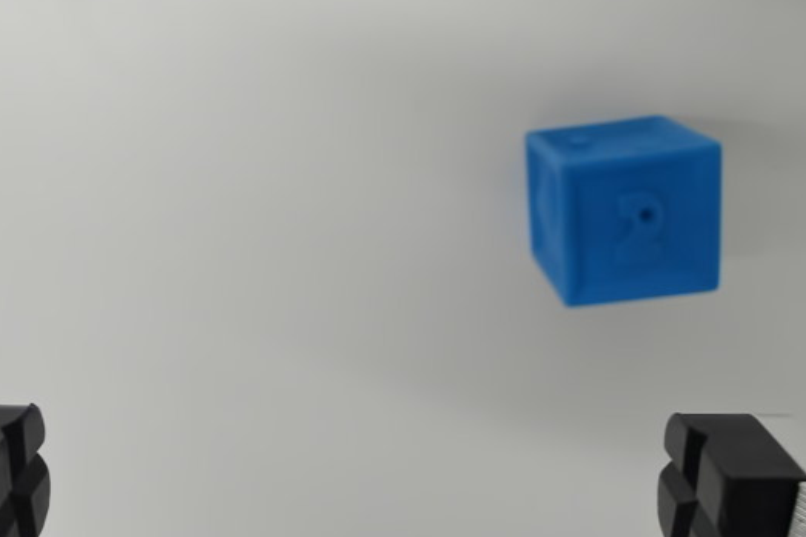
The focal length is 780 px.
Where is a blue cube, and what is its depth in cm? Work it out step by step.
Position in the image: (626, 191)
Edges: (530, 217), (721, 202)
Size in pixels = √((721 − 530)² + (217 − 202)²) = 192 px
Real size ≈ 7.0 cm
Distance = focal length × real size ÷ size in pixels = 780 × 7.0 ÷ 192 = 28.4 cm
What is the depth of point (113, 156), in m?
0.312
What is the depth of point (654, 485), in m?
0.363
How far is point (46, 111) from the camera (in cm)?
30.6
